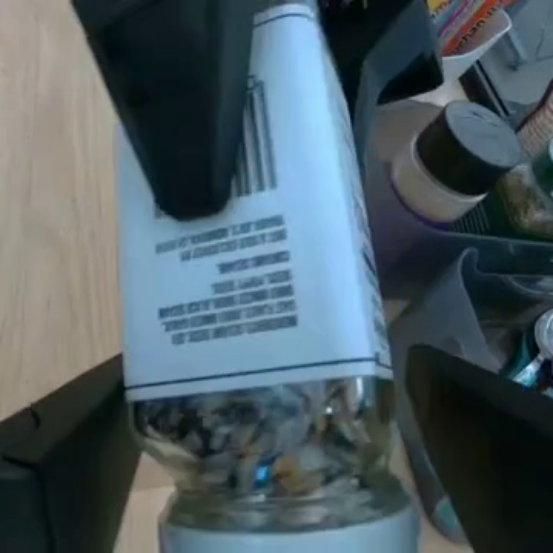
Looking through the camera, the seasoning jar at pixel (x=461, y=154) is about 228 millimetres away.
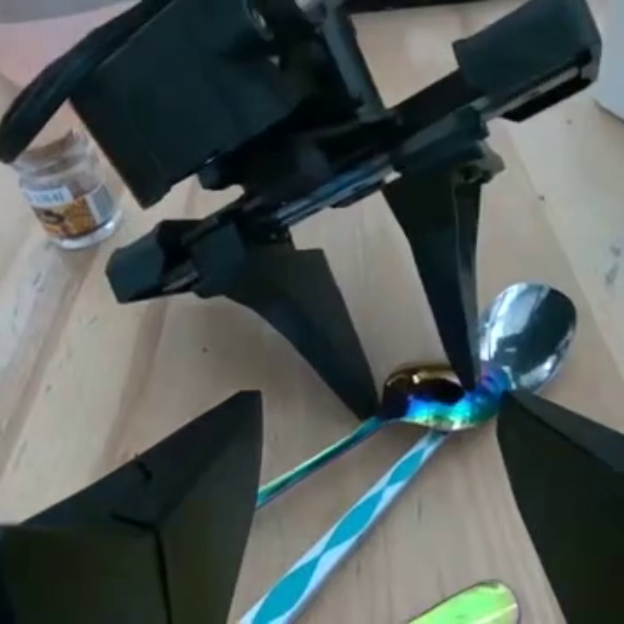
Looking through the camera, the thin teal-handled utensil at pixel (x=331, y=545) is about 170 millimetres away.
